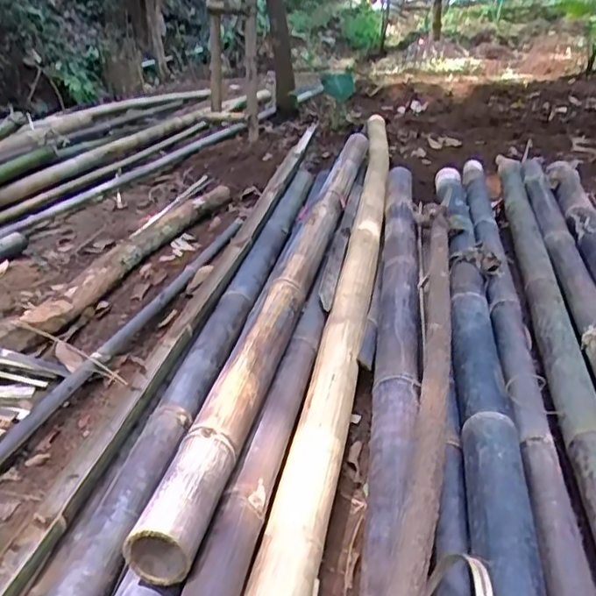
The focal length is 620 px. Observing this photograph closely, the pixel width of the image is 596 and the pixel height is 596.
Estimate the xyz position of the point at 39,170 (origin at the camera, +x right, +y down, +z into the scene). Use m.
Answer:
(-1.005, -0.496, 2.425)

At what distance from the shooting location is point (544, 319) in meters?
1.222

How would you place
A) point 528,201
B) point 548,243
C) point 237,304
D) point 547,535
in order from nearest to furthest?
point 547,535 < point 237,304 < point 548,243 < point 528,201

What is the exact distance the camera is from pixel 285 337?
1.158 m

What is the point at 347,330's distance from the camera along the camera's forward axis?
1.218 metres

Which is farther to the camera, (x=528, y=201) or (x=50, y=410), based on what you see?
(x=528, y=201)

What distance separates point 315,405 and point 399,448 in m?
0.163

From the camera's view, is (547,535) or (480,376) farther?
(480,376)

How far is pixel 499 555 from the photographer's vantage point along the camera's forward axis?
2.491 feet

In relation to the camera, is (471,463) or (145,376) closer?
(471,463)

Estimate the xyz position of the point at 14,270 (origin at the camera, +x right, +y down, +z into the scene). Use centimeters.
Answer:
(-81.5, -7.9, 179.1)

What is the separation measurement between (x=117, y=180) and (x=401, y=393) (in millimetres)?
1988

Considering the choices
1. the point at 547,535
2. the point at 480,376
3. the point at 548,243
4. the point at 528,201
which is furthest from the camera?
the point at 528,201

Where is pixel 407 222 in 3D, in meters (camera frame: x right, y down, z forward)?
(0.280, -0.195, 1.602)

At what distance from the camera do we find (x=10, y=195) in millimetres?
2229

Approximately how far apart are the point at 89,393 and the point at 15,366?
171 millimetres

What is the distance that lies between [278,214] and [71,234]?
2.370 ft

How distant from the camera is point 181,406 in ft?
3.384

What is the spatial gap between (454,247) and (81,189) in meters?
1.621

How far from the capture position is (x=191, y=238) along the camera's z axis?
186.0 centimetres

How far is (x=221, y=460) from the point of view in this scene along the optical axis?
2.720 ft

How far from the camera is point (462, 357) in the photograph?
112.4 cm

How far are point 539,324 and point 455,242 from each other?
12.63 inches
